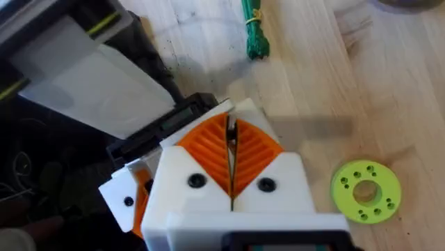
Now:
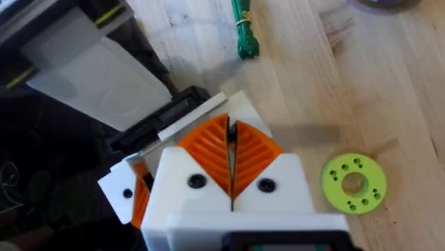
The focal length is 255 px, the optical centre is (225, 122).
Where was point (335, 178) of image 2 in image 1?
[346, 186]
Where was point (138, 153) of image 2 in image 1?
[141, 158]
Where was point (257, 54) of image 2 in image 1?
[267, 54]
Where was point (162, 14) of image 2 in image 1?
[169, 11]
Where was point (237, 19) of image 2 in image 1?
[247, 18]
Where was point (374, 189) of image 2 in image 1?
[388, 199]
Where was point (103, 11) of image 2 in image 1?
[96, 21]
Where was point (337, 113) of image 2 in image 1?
[350, 117]
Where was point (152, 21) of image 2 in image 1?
[159, 19]
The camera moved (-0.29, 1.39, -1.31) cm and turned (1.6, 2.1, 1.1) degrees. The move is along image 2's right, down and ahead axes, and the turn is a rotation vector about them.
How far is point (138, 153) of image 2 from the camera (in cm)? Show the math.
Same point in image 1: (141, 158)
Lens distortion: small
Corrected for the turn = (141, 158) rotated by (-1.6, -2.1, -1.1) degrees = (131, 168)
Parallax in y = 168 - 153 = 15 px
Pixels from centre = 168 - 122 = 46 px
Depth = (focal length × move down - pixels from centre × move ahead) / parallax = (255 × 1.39 - 46 × (-1.31)) / 15 = (354.45 - (-60.26)) / 15 = 414.71 / 15 = 27.6 cm
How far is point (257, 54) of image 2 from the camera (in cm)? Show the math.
Same point in image 1: (267, 54)
Lens distortion: small
Corrected for the turn = (267, 54) rotated by (-1.6, -2.1, -1.1) degrees = (256, 61)
Parallax in y = 61 - 54 = 7 px, too small to triangulate
Depth ≈ 40.2 cm
